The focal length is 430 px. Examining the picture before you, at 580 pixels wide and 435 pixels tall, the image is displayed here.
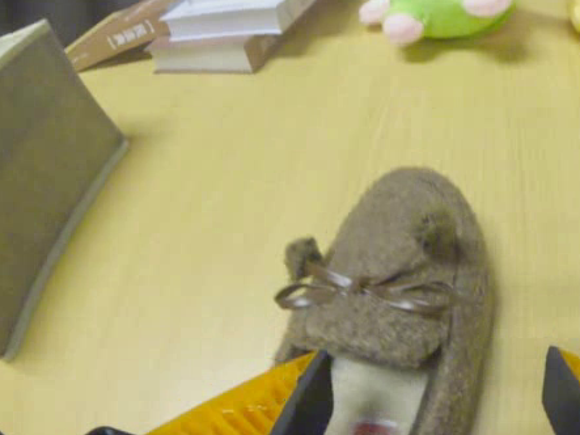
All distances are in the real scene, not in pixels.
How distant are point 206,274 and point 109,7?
3.387ft

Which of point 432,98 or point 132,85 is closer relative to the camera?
point 432,98

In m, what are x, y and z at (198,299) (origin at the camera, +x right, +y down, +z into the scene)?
(-0.064, 0.061, 0.281)

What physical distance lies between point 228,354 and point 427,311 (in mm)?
132

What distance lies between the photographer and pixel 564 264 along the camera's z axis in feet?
0.684

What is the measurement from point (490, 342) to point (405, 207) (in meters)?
0.093

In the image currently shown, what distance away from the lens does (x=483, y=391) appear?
18.3 centimetres

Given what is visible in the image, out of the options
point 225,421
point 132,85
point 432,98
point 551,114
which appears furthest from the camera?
point 132,85

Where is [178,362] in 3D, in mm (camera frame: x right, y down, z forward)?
(-77, 102, 256)

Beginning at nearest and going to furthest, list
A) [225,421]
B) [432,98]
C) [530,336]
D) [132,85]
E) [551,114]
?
1. [225,421]
2. [530,336]
3. [551,114]
4. [432,98]
5. [132,85]

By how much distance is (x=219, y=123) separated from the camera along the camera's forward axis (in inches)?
15.83

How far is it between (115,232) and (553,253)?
0.334m

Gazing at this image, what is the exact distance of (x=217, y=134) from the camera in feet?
1.288

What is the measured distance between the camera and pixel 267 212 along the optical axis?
310 millimetres

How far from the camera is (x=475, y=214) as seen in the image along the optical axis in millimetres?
252

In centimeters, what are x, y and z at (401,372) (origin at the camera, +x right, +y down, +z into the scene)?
(4.9, 8.8, 19.4)

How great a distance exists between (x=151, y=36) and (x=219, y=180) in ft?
0.996

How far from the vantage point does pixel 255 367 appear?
235 mm

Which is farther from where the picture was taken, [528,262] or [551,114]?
[551,114]

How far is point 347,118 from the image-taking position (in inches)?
13.95

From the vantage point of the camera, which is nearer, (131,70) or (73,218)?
(73,218)

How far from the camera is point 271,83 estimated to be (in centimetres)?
42.4

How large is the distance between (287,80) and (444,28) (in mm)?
168
